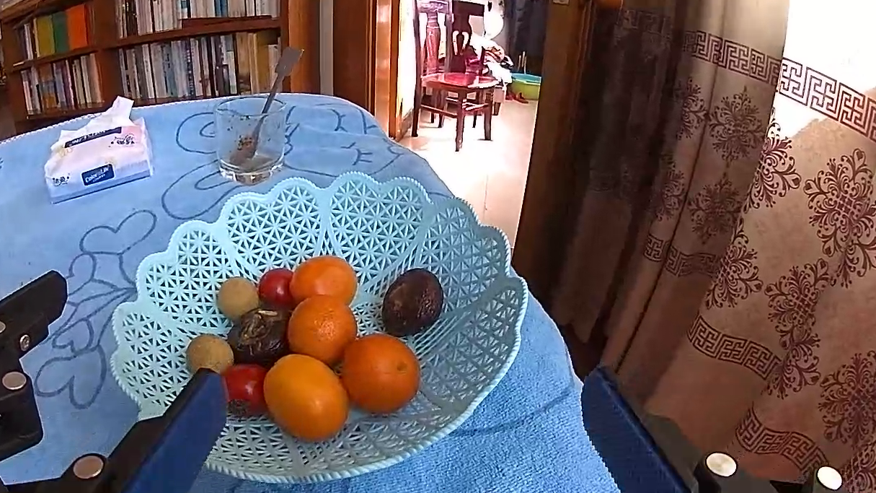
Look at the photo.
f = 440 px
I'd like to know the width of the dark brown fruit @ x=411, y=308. 3.4cm
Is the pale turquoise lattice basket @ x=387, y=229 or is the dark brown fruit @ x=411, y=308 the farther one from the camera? the pale turquoise lattice basket
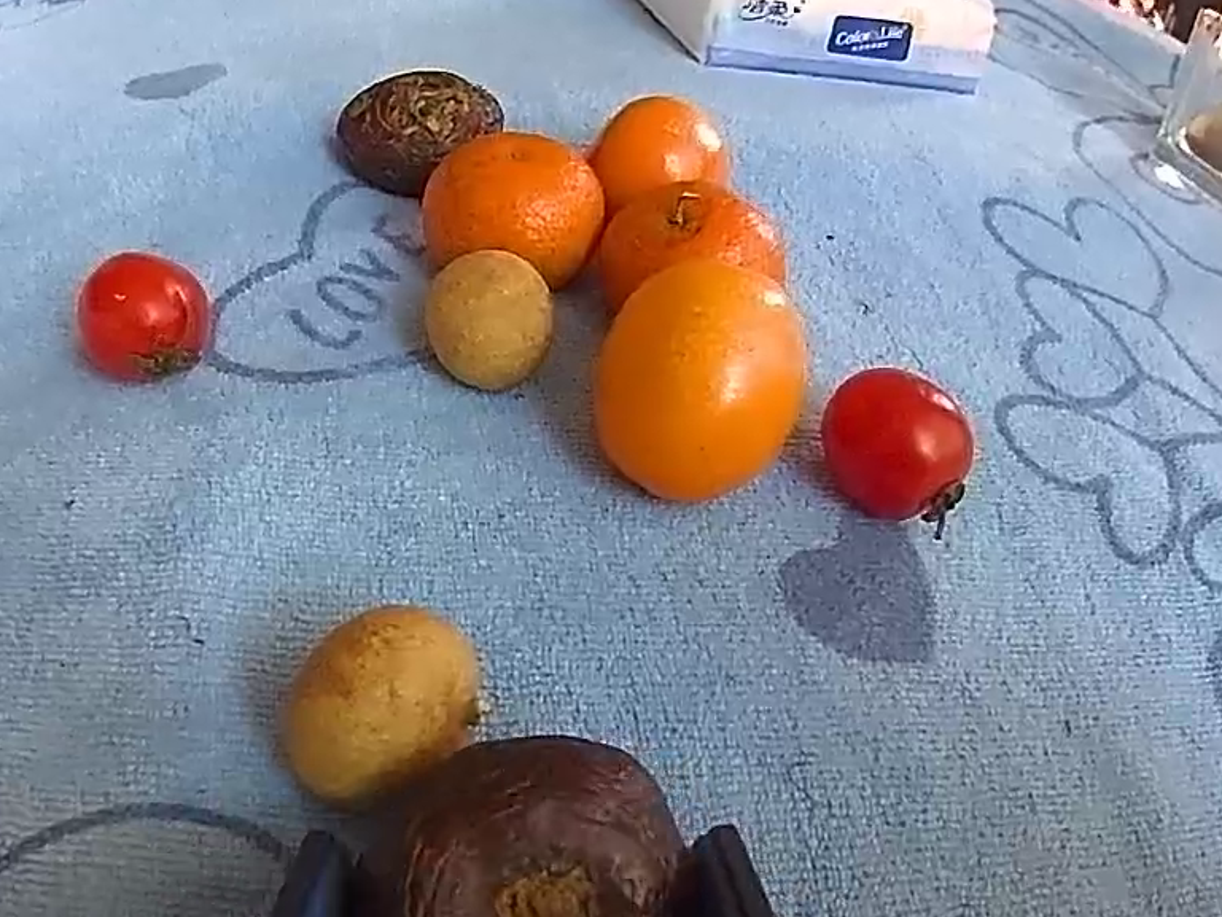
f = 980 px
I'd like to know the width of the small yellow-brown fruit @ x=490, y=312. 2.4cm
